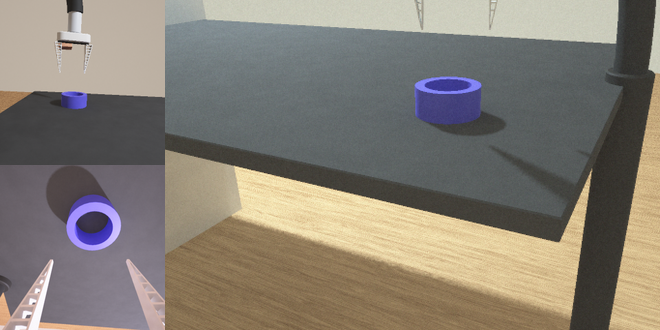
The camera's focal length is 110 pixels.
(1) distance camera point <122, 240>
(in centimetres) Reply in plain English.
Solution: It's roughly 29.3 cm from the lens.
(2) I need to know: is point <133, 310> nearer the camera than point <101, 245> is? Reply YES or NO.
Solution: NO
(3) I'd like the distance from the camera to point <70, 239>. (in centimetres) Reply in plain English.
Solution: 23.3 cm, roughly.
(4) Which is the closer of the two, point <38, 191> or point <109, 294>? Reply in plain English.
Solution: Should be point <38, 191>.
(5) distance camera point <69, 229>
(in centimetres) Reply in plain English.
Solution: Its depth is about 21.7 cm.
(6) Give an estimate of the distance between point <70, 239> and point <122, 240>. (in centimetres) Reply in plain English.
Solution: The distance is about 14.5 cm.
